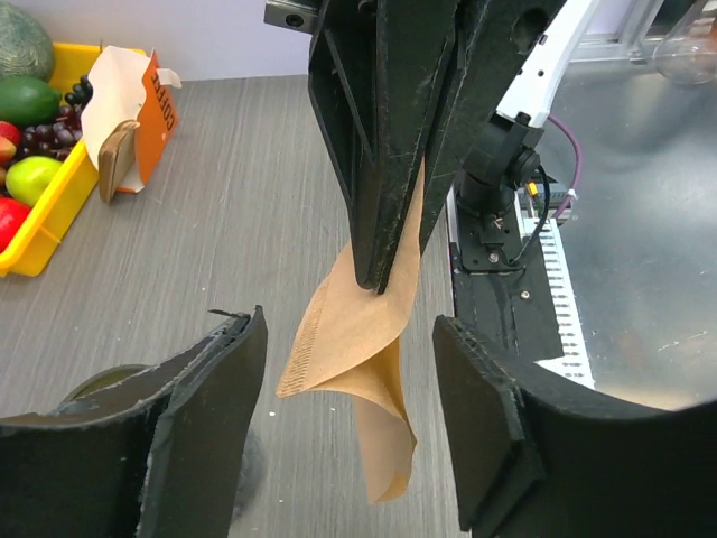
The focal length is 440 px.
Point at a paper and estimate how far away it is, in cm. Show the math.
Location: (128, 79)
Edge pixels: (82, 113), (174, 128)
Apparent size = sqrt((174 - 82)**2 + (128 - 113)**2) = 93 px
Actual size ~ 11.9 cm
Distance from the camera = focal length * actual size / apparent size = 440 * 11.9 / 93 = 56.3 cm
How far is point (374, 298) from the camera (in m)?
0.135
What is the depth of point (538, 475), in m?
0.069
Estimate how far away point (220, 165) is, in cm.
61.0
